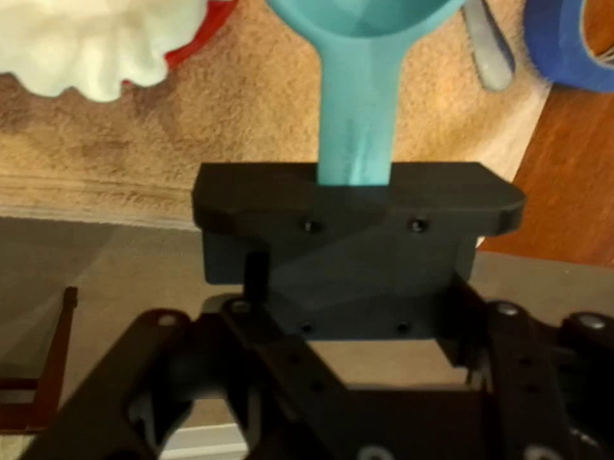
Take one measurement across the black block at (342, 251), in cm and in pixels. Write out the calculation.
Physical span ≈ 8.3 cm
Edges: (203, 252), (475, 251)
Apparent span = √((475 − 203)² + (252 − 251)²) = 272 px
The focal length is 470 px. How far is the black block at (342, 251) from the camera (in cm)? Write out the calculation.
Distance = focal length × physical span / apparent span = 470 × 8.3 / 272 = 14.3 cm
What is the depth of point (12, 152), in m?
0.251
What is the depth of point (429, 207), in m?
0.128
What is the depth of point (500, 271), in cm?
151.6
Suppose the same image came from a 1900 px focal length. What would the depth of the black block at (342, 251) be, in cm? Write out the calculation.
Distance = focal length × physical span / apparent span = 1900 × 8.3 / 272 = 58.0 cm
